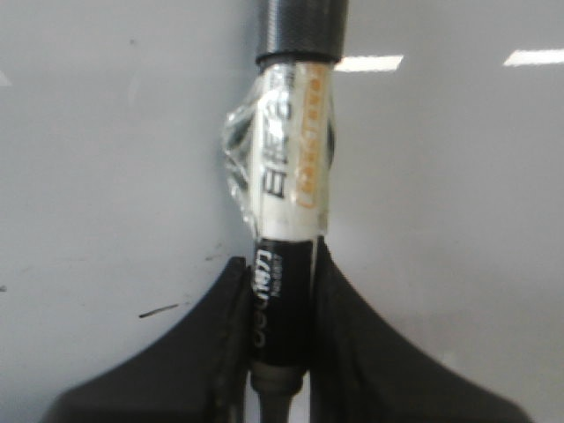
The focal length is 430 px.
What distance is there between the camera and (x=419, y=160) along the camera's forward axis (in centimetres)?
13.2

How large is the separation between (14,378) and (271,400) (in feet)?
0.264

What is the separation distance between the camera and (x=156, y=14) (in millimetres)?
116

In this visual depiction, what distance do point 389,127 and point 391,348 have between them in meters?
0.071

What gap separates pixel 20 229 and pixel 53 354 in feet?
0.128

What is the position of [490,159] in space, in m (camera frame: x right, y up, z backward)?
(0.064, 0.010, -0.135)

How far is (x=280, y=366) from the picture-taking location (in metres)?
0.105

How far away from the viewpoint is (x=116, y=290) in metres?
0.128

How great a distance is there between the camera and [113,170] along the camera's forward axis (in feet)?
0.399

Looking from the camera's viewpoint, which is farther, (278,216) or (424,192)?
(424,192)

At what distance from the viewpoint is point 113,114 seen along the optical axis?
0.390 ft

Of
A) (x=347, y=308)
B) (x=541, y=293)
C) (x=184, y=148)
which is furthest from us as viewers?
(x=541, y=293)

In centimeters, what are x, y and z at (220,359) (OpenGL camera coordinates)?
(-1.0, -2.7, -7.0)

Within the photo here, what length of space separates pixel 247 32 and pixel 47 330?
10.4 cm

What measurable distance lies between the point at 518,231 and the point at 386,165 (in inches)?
1.97

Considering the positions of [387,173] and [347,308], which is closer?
[347,308]

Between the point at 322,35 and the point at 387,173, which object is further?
the point at 387,173

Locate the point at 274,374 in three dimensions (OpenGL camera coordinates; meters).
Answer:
(-0.002, -0.044, -0.105)

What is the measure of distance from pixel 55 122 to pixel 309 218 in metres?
0.073

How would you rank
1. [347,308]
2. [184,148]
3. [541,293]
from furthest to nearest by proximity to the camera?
[541,293]
[184,148]
[347,308]

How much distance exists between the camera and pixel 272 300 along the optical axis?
0.106 m

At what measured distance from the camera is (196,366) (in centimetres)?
6.8

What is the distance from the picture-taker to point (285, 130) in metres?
0.105
